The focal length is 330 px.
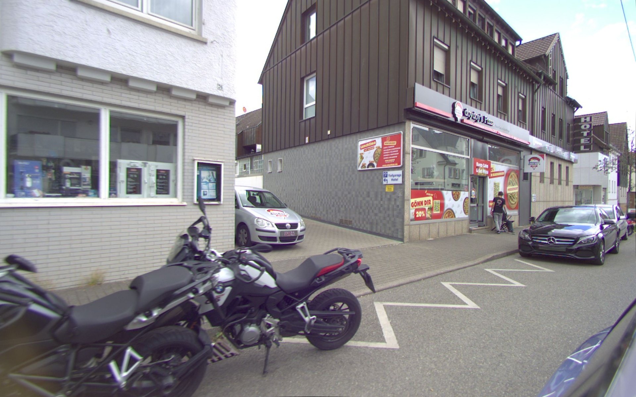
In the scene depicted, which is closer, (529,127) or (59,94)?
(59,94)

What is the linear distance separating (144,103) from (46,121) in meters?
3.79

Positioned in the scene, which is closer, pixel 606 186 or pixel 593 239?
pixel 593 239

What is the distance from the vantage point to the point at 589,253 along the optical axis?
7937 mm

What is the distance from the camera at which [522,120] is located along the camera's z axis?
1702 centimetres

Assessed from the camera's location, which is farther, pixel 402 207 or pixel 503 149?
pixel 503 149

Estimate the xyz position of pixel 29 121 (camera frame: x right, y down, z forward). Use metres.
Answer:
(-6.17, -1.53, 7.15)

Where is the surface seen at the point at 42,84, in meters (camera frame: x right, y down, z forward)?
(-3.69, -1.44, 4.49)

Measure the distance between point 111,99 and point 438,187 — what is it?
12273 millimetres

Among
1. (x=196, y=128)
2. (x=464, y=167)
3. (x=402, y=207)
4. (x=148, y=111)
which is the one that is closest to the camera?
(x=148, y=111)

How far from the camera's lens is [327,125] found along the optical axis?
13.4 meters

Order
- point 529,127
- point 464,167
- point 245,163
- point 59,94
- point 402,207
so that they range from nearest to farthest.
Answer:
point 59,94 → point 402,207 → point 464,167 → point 529,127 → point 245,163

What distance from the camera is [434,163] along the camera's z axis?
46.8 feet

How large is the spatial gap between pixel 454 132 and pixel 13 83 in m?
12.3

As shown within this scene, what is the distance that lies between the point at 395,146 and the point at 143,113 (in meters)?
7.44

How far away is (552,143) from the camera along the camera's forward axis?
19648mm

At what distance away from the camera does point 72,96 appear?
475cm

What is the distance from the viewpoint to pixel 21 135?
681 centimetres

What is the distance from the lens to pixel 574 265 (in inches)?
307

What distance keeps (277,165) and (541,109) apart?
50.8ft

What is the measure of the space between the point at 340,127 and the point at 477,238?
6225 millimetres

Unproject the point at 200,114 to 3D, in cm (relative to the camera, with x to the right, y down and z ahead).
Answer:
(-205, -139, 595)

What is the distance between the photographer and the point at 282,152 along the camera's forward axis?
16807 millimetres
